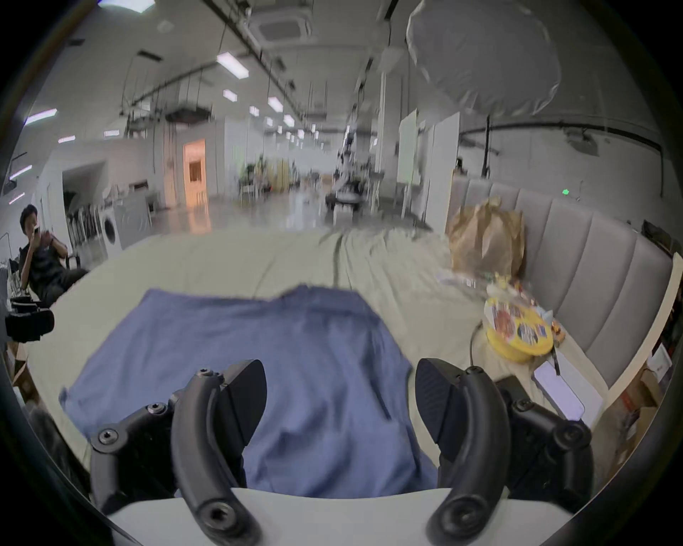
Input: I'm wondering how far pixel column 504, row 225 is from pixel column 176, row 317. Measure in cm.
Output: 96.0 cm
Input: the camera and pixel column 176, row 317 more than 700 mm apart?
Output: No
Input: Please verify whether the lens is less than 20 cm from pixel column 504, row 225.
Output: No
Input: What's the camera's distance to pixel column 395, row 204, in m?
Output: 4.846 m
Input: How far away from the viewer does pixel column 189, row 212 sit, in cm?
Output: 443.4 cm
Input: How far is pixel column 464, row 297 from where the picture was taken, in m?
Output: 0.497 m
